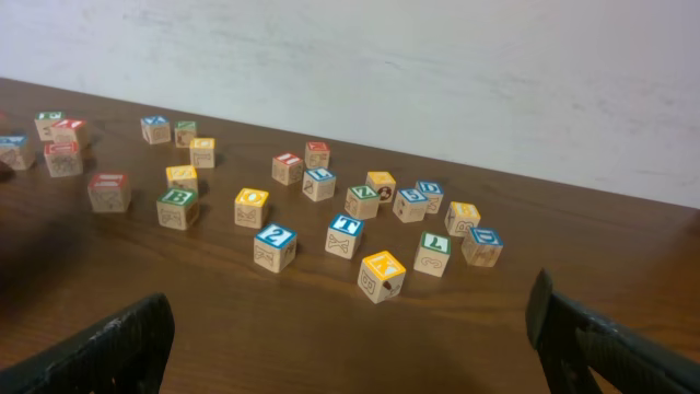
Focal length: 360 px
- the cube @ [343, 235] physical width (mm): 32
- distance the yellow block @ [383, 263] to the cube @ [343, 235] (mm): 53
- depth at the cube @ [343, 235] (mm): 350
